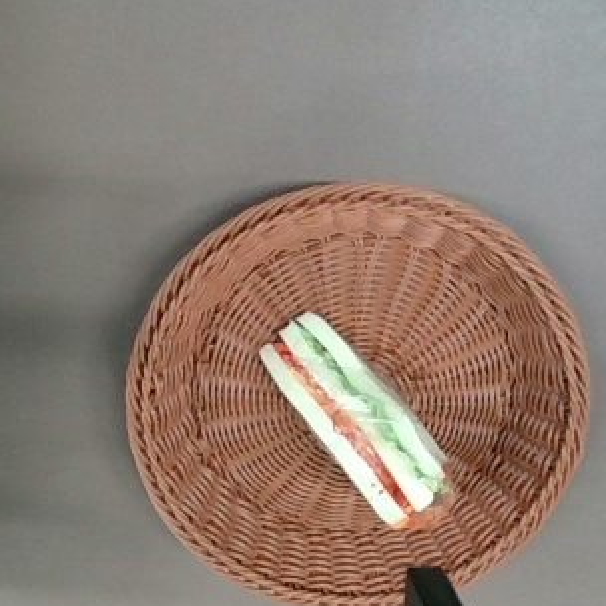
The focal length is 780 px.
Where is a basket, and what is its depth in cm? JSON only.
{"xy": [437, 294], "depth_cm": 50.7}
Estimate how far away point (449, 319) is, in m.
0.512
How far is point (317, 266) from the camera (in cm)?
50.3
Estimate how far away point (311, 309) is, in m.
0.512
